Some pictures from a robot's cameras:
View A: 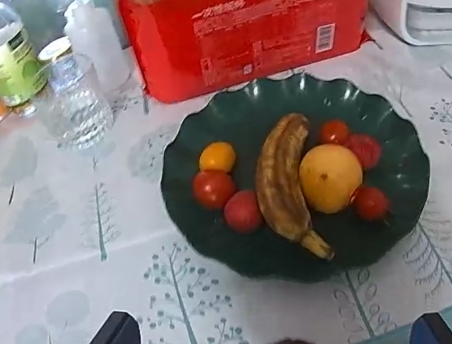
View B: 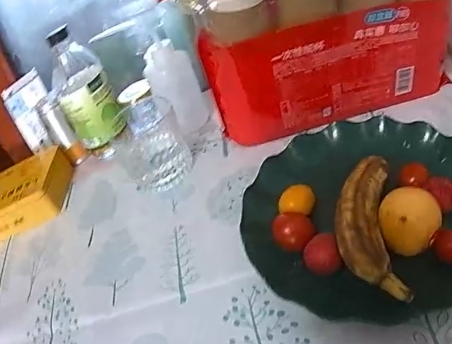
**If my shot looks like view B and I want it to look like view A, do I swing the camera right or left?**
right

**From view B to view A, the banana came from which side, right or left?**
right

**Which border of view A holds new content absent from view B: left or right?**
right

